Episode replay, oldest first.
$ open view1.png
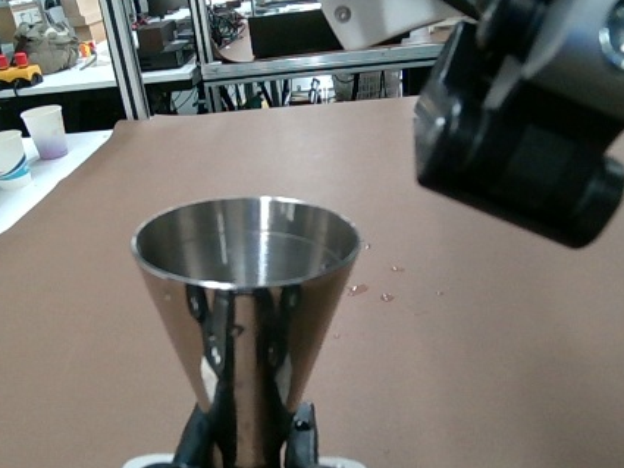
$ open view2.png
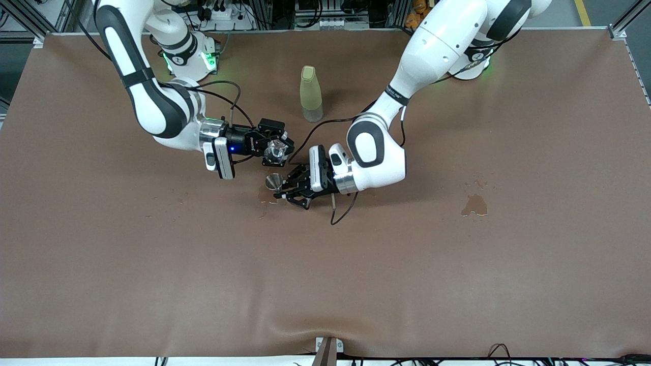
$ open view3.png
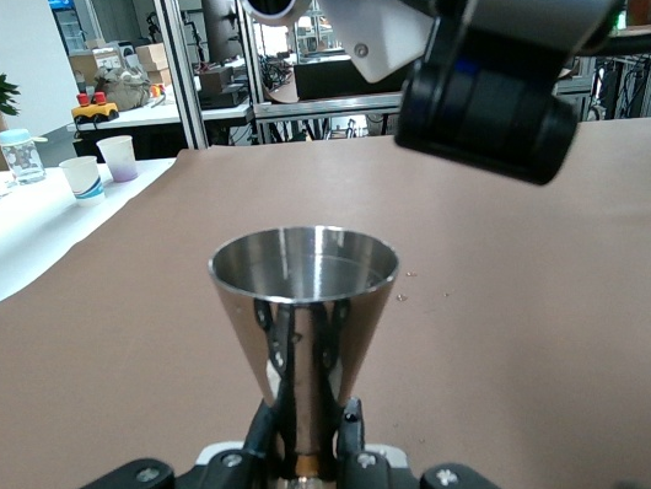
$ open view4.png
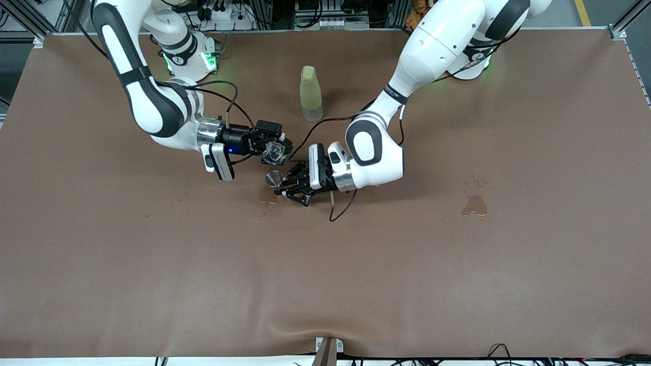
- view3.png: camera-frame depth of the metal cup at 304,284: 141 millimeters.
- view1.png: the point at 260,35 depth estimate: 1716 millimeters.
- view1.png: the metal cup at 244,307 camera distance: 103 millimeters.
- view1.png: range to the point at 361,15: 220 millimeters.
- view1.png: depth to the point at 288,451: 132 millimeters.
